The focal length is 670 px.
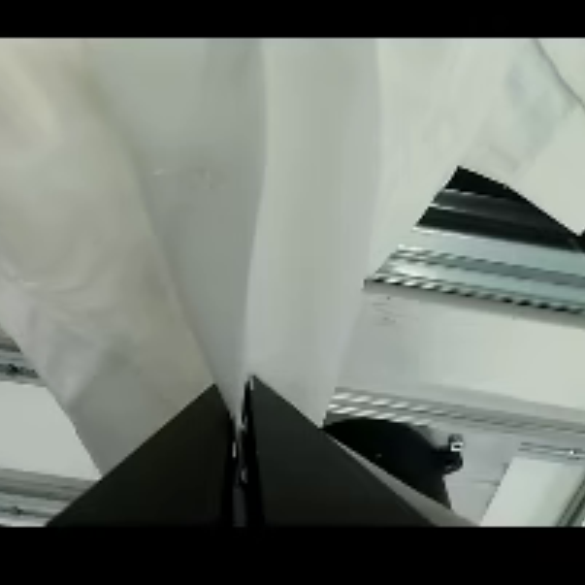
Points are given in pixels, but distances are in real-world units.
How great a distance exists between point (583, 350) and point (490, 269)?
0.283ft

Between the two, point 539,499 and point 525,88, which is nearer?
point 525,88

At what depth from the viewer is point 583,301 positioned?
424 millimetres

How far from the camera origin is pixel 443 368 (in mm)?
443

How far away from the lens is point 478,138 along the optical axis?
374 millimetres

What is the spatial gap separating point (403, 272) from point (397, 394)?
0.090m

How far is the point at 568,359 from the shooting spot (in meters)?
0.442

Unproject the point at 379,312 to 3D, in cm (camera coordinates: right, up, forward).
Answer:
(5.4, -1.3, 42.3)

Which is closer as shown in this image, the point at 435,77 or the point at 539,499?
the point at 435,77

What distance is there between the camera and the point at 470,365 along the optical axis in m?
0.442

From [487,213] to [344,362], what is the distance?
126 millimetres

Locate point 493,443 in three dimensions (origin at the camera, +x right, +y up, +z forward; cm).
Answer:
(13.8, -10.5, 47.1)

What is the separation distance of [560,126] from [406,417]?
203 mm

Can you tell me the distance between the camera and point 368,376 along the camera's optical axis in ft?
1.459

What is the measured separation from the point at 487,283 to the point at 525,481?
0.167 m

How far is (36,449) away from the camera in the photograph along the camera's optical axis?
471 millimetres

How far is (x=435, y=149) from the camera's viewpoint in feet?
1.237

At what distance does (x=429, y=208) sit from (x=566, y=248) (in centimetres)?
8.5

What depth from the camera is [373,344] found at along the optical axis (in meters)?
0.434

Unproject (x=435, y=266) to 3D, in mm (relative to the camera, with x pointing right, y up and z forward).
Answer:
(85, 16, 410)
